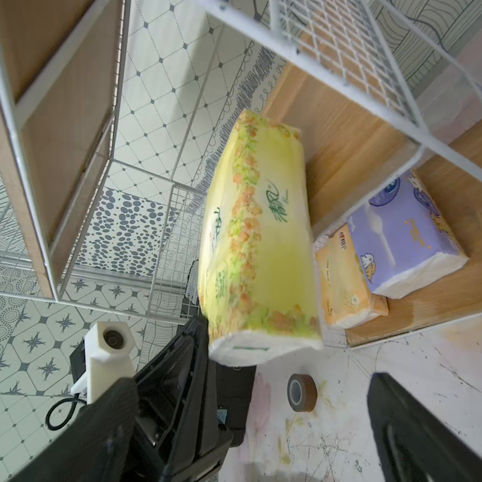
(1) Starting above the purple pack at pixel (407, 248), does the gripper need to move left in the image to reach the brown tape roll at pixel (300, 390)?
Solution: Yes.
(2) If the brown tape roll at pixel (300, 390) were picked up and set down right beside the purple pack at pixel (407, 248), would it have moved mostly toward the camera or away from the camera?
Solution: Toward the camera.
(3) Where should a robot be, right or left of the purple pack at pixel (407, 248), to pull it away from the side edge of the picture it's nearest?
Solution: Left.
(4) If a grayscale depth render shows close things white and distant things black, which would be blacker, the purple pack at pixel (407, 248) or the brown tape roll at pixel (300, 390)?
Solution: The brown tape roll.
